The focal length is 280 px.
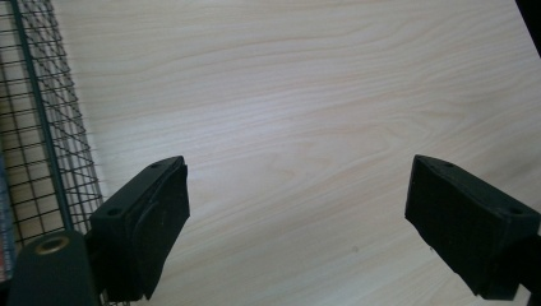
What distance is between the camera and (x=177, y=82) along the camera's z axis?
9.60 inches

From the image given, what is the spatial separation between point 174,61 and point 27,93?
111 mm

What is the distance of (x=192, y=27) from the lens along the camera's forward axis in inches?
10.11

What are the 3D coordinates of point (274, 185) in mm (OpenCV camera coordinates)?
(4, 29, 251)

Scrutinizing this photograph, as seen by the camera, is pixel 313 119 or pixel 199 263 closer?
pixel 199 263

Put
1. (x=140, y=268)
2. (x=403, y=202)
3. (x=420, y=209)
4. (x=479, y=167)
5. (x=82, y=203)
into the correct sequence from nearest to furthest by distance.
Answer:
1. (x=140, y=268)
2. (x=420, y=209)
3. (x=82, y=203)
4. (x=403, y=202)
5. (x=479, y=167)

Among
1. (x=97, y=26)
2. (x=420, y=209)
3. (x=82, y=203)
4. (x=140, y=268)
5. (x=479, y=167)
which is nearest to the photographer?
(x=140, y=268)

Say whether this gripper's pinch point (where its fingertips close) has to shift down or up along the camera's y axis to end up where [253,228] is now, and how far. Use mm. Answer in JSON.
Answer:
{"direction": "down", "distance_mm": 58}

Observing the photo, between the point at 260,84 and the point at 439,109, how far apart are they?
0.221 meters

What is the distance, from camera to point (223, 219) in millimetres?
233

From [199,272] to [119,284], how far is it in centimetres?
16.6

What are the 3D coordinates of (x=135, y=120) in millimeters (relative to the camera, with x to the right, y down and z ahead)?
(-111, -27, 228)

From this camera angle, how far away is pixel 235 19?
10.69 inches

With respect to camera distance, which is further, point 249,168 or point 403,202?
point 403,202

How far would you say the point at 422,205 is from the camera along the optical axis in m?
0.090

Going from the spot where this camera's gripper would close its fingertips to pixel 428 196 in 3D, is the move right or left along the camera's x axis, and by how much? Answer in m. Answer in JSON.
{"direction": "right", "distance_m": 0.040}

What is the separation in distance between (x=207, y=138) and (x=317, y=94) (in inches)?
4.71

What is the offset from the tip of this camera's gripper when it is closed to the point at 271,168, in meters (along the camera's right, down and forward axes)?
(-0.009, 0.007, 0.140)

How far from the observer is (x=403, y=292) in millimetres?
270

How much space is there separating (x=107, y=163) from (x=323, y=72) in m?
0.218

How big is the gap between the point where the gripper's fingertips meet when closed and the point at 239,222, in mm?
138

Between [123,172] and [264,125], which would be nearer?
[123,172]

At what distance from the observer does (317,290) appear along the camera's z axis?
0.803 feet

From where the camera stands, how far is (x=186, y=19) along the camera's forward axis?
25.7 centimetres

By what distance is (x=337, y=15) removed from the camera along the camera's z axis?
31.0cm

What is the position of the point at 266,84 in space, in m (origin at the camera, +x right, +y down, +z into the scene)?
(-0.005, -0.066, 0.268)

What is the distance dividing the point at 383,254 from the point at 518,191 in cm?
21.7
